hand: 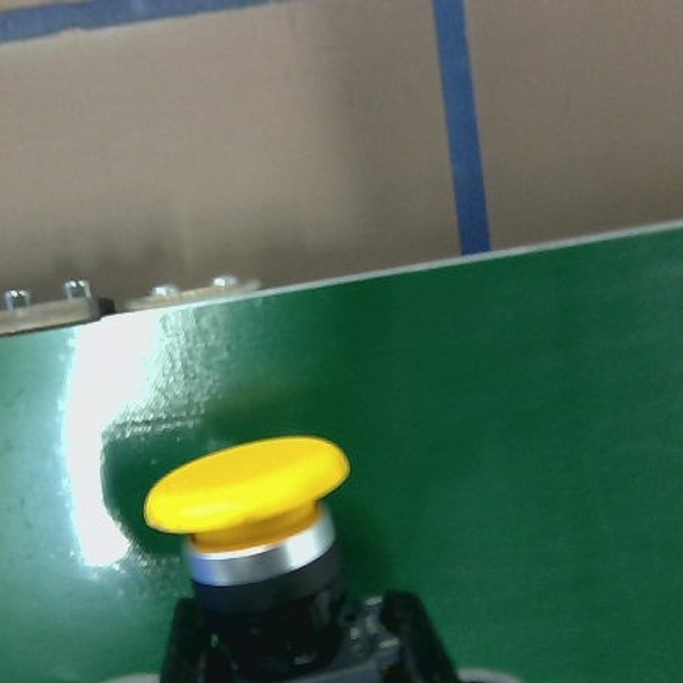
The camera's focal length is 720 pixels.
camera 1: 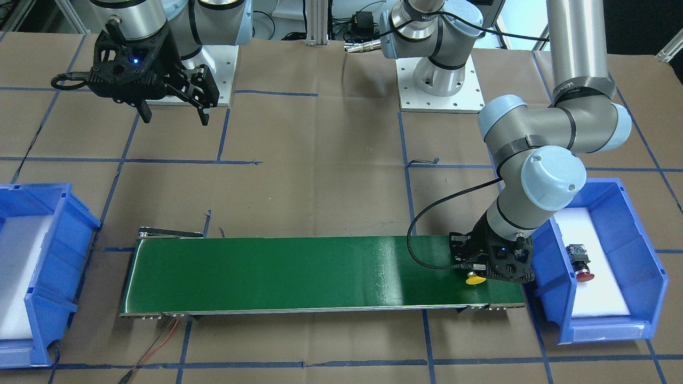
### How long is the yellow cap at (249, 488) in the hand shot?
Along its longest axis, the yellow cap at (249, 488) in the hand shot measures 4.2 cm.

